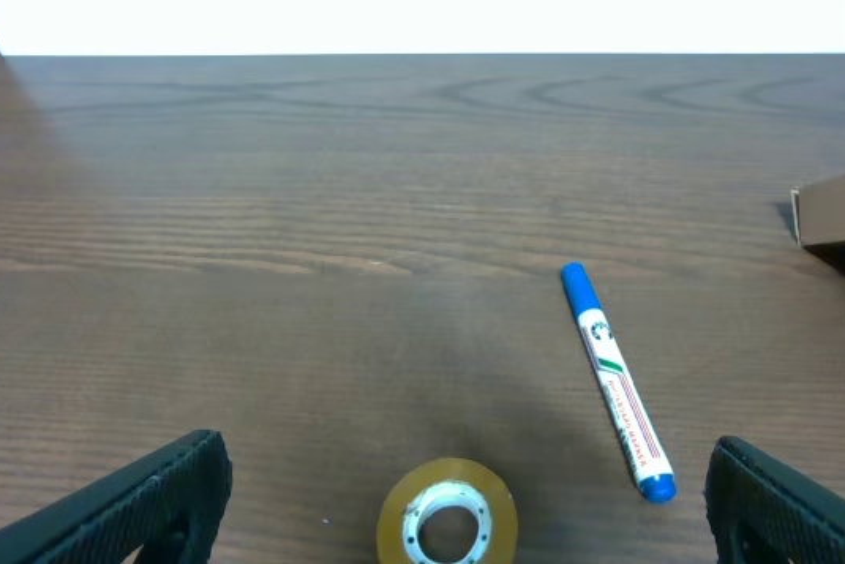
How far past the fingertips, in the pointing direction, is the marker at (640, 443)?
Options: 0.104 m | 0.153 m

0.104 m

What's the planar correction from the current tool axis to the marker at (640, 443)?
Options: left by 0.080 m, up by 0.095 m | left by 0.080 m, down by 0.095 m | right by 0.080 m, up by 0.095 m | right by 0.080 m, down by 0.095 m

right by 0.080 m, down by 0.095 m

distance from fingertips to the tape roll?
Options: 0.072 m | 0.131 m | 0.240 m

0.131 m

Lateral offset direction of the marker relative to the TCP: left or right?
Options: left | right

right

